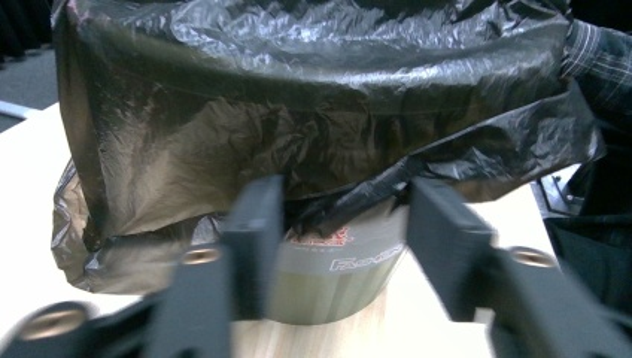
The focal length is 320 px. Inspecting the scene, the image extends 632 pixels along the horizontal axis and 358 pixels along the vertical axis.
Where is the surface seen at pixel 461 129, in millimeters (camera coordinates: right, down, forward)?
(43, -15, 96)

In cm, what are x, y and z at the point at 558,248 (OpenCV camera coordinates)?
(31.2, 8.9, 41.3)

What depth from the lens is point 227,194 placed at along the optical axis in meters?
0.105

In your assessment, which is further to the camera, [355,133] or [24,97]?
[24,97]

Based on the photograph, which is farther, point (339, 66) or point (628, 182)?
point (628, 182)

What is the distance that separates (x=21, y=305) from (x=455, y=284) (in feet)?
0.971

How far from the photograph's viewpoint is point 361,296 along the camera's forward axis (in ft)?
0.703

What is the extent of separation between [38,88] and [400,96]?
2.288 m

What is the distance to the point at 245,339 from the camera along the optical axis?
8.81 inches

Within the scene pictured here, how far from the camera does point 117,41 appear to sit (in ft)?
0.281

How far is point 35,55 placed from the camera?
2.021m

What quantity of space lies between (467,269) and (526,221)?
1.004 ft

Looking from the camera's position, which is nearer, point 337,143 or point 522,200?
point 337,143

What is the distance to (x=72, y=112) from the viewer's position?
10.0 cm

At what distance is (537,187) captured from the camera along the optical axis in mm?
1389

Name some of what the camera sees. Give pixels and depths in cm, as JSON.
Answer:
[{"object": "bag", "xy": [298, 96], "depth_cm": 8.4}, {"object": "labelled bin wall", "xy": [328, 275], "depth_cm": 17.4}]

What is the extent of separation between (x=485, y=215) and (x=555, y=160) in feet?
0.715

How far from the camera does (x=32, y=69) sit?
6.192ft
